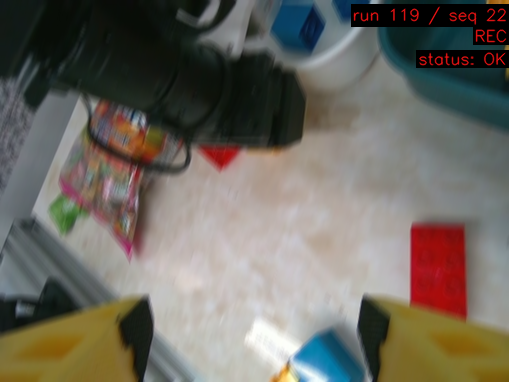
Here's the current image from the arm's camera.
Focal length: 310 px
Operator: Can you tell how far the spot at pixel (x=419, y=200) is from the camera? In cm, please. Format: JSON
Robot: {"value_cm": 23.4}
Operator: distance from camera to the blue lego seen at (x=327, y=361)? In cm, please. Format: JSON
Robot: {"value_cm": 21.4}
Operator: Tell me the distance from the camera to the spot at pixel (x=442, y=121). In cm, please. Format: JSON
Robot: {"value_cm": 23.8}
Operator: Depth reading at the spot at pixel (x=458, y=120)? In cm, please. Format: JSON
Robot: {"value_cm": 23.3}
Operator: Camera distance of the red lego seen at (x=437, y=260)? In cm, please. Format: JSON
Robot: {"value_cm": 20.4}
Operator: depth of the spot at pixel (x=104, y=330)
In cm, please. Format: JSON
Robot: {"value_cm": 6.9}
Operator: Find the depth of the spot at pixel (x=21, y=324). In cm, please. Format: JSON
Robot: {"value_cm": 37.1}
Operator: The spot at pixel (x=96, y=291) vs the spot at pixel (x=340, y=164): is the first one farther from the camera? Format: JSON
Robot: {"value": true}
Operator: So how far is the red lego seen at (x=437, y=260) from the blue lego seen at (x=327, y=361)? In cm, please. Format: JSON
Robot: {"value_cm": 10.1}
